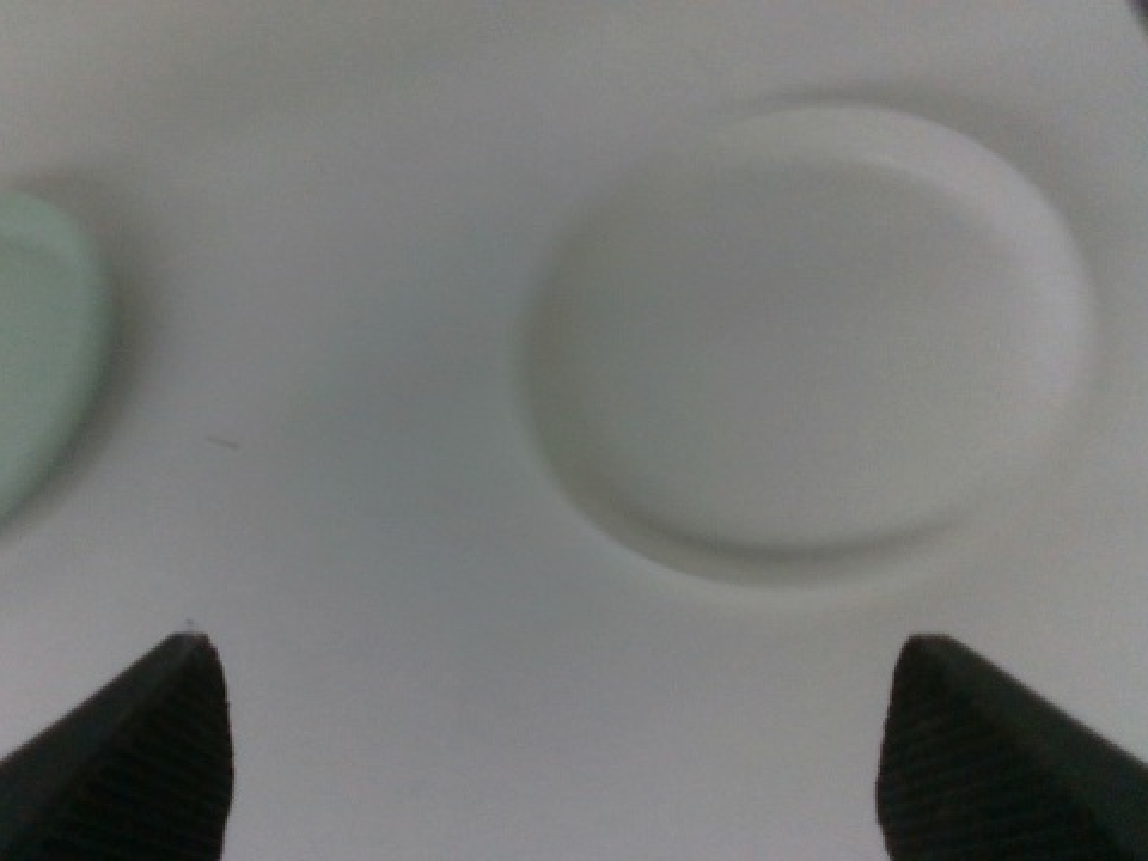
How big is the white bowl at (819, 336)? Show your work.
True size ≈ 18.9 cm
Opposite edges: (546, 457), (1066, 221)
Size in pixels = √((1066 - 546)² + (457 - 221)²) = 571 px
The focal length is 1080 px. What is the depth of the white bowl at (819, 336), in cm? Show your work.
Distance from the camera = focal length × true size / size in pixels = 1080 × 18.9 / 571 = 35.7 cm
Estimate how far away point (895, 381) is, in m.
0.361
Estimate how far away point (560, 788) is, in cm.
34.2
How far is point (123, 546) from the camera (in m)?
0.411
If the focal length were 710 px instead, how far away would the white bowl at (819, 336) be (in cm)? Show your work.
Distance from the camera = focal length × true size / size in pixels = 710 × 18.9 / 571 = 23.5 cm
